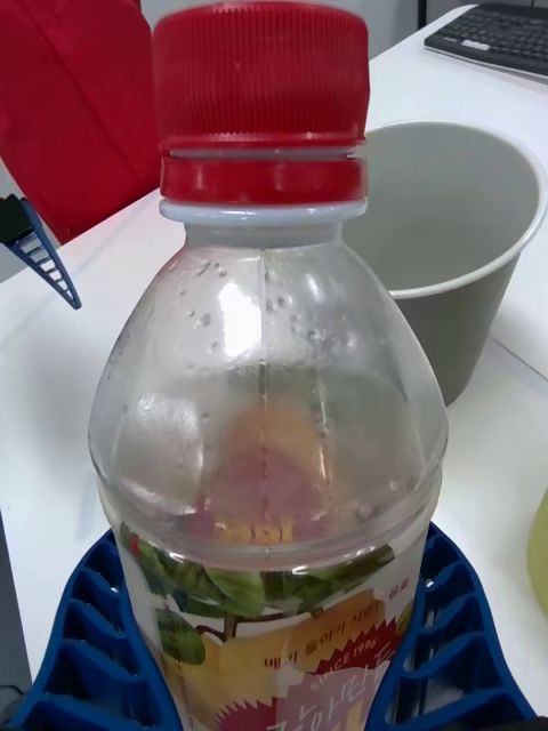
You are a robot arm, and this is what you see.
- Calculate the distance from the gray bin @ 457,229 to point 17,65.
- 0.728 m
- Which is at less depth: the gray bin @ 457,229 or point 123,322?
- the gray bin @ 457,229
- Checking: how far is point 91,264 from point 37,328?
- 0.147 m
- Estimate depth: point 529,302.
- 0.525 m
